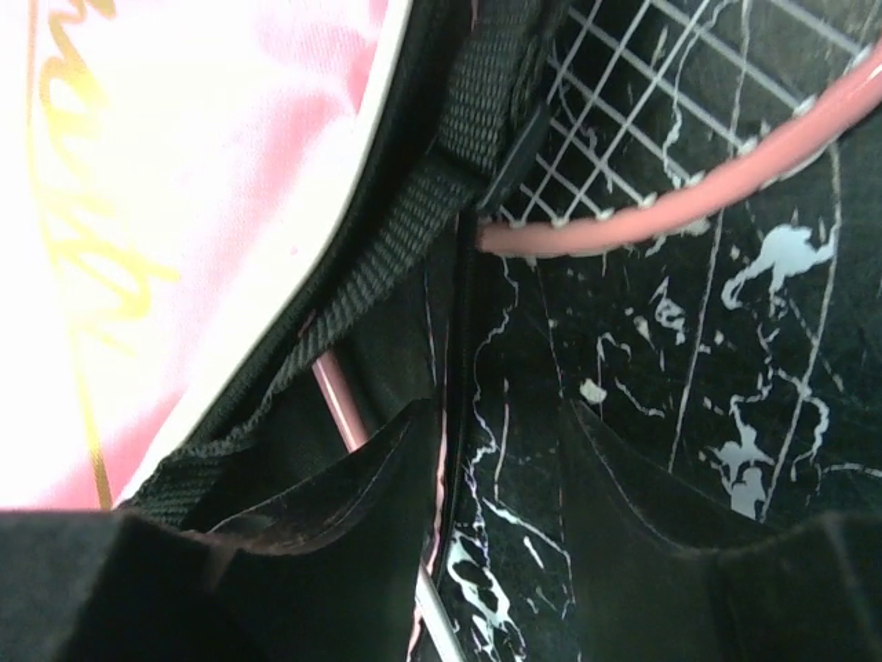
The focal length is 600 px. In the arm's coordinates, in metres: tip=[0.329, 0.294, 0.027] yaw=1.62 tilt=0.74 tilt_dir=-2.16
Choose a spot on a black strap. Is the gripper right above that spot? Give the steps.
Black strap: at (474, 162)
Going straight down, the gripper lands at: (525, 395)
Offset right in the image ≈ 0.013 m, ignoring height (the point only appears left of the landing spot because of the viewpoint)
Offset up in the image ≈ 0.066 m
Image right, in the arm's axes = (cos(yaw), sin(yaw)) = (cos(1.62), sin(1.62)) = (-0.049, 0.999)
Image up, in the arm's axes = (-sin(yaw), cos(yaw)) = (-0.999, -0.049)
Move = offset right × image right + offset up × image up = 0.013 × (-0.049, 0.999) + 0.066 × (-0.999, -0.049) = (-0.067, 0.010) m
Target = tip + move = (0.329, 0.294) + (-0.067, 0.010) = (0.262, 0.304) m
Distance to move = √((-0.067)² + 0.010²) = 0.068 m
Lined up (within 0.02 m)? 0.068 ≥ 0.02, so no
